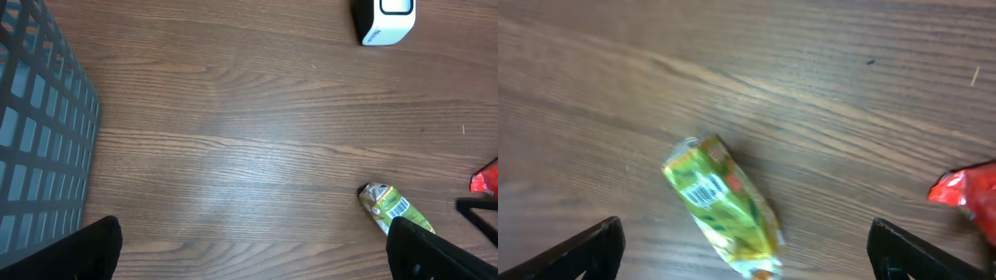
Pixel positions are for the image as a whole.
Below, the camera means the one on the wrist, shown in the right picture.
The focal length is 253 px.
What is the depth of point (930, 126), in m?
0.24
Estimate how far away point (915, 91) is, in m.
0.24
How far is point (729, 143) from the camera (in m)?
0.25
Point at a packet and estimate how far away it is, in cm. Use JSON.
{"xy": [724, 204], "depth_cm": 19.4}
